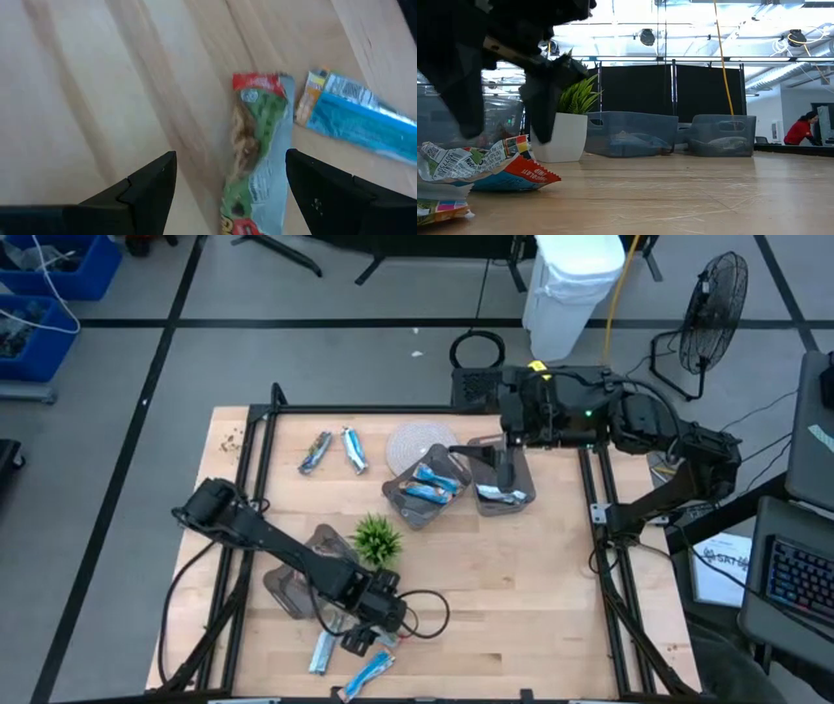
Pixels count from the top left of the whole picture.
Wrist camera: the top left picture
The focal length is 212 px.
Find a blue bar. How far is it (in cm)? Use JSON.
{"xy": [358, 114], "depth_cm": 12.9}
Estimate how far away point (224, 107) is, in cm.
13.9
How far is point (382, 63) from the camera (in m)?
0.145
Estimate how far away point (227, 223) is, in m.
0.124
